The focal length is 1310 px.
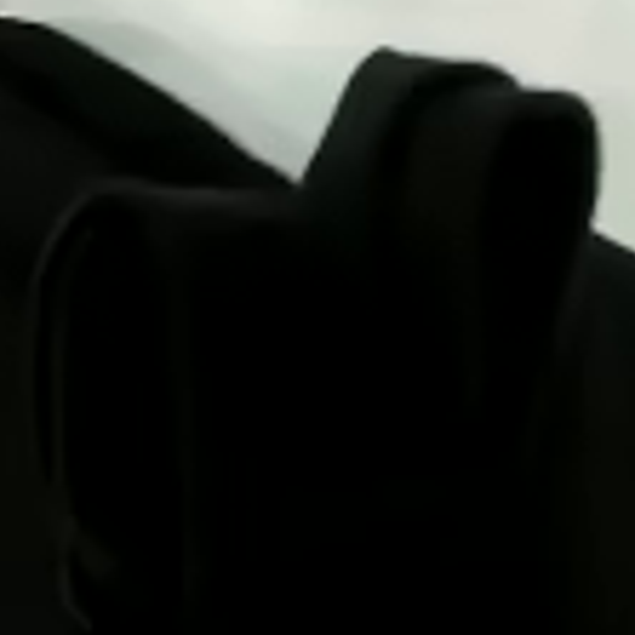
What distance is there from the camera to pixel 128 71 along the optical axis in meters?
0.386

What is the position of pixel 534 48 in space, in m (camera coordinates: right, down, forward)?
(0.055, -0.069, 0.345)

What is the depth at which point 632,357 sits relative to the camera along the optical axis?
0.322 meters

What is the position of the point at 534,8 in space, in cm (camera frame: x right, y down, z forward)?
(5.5, -7.9, 34.6)

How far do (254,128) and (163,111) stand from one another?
0.090 feet

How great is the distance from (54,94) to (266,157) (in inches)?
2.62

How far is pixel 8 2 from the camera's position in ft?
1.334

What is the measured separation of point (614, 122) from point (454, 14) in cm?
5.2

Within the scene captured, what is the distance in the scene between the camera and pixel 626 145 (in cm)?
33.4

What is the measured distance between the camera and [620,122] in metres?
0.335

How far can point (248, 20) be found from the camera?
0.375 m

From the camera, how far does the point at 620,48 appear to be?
337 mm

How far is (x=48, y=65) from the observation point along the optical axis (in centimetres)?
38.4

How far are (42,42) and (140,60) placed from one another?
0.030m

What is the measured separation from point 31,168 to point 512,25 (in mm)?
138

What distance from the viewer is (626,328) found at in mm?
324

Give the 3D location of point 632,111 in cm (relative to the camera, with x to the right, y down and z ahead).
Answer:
(7.7, -5.1, 33.5)
